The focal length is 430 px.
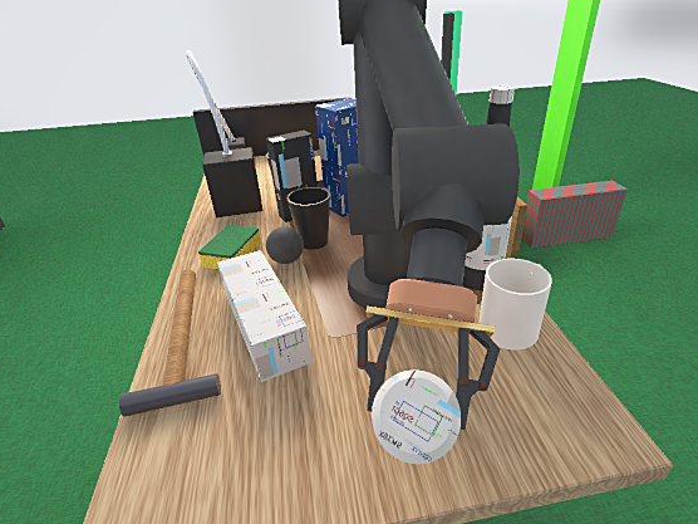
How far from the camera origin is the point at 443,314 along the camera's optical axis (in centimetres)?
36.4

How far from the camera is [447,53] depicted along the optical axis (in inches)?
98.61

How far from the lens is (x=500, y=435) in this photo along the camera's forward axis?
18.47 inches

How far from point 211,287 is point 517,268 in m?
0.492

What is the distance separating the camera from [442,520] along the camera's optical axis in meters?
0.412

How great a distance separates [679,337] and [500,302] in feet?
5.180

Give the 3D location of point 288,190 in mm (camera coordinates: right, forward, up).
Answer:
(-124, 885, 146)

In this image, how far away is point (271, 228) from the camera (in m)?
0.903

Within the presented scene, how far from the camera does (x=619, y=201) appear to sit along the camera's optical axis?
2.156 m

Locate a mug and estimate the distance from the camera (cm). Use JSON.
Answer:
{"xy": [515, 308], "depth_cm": 53.6}

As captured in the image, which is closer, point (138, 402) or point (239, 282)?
point (138, 402)

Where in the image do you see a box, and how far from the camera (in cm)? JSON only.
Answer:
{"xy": [265, 316], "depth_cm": 56.3}

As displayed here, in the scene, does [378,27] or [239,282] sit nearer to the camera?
[378,27]

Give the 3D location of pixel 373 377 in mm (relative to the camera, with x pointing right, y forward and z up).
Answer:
(21, 363, -98)

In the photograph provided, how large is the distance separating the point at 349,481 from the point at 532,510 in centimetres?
98.2

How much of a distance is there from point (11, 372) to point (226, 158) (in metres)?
1.481

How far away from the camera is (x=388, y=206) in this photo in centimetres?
56.9

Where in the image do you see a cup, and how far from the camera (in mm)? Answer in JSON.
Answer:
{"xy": [310, 215], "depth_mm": 770}

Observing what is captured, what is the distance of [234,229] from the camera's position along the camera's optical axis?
2.738ft

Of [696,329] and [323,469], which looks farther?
[696,329]

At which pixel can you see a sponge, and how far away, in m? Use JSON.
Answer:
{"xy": [229, 245], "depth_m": 0.784}
